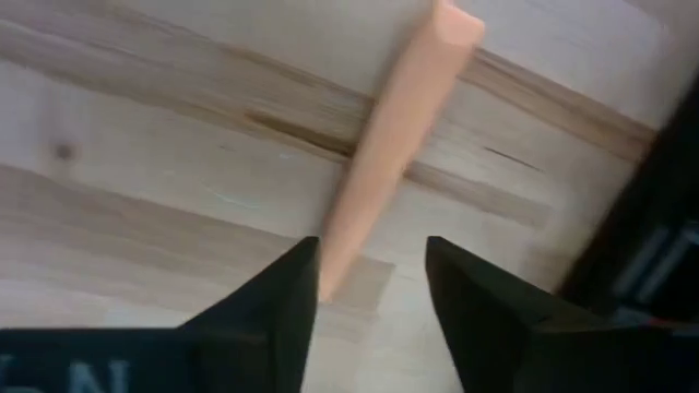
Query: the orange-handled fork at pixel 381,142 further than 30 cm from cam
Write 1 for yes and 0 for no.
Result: 0
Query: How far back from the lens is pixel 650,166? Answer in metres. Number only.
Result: 0.146
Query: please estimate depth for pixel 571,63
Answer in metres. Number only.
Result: 0.131
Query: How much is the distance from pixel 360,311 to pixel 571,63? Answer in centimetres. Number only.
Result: 13.1
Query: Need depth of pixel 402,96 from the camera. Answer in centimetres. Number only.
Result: 12.3
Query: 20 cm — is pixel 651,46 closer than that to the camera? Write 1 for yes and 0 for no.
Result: 1
